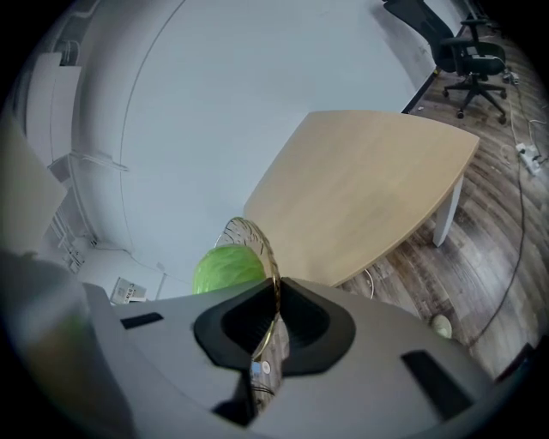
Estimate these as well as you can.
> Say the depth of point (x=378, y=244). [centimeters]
18.8
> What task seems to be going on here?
Handling a green object
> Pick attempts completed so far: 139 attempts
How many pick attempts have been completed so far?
So far, 139 pick attempts have been completed.
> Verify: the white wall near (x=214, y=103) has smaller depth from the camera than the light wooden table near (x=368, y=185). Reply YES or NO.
NO.
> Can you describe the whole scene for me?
A wide, tilted view shows a room with pale walls, a light wood-topped table and a wood-look floor. A dark office chair stands in the background, and cables run across the floor. In the foreground are grey and black gripper parts, with a rounded green object and a clear, gold-edged item close to them.
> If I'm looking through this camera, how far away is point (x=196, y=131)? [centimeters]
75.1
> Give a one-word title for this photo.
Workspace
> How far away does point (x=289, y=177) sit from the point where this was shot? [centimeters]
60.8
